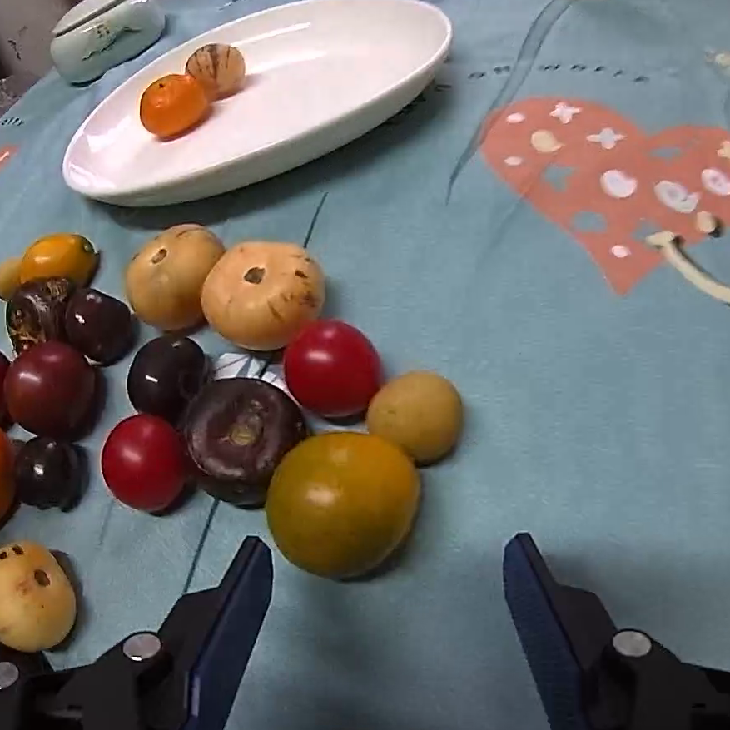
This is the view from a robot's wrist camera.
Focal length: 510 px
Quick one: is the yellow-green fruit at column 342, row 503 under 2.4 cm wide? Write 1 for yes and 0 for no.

0

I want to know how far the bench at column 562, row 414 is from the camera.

From where the picture was taken, the bench is about 15.9 cm away.

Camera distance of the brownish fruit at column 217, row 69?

In camera coordinates, the brownish fruit at column 217, row 69 has a depth of 26.4 cm.

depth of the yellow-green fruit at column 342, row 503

In this image, the depth of the yellow-green fruit at column 342, row 503 is roughly 12.4 cm.

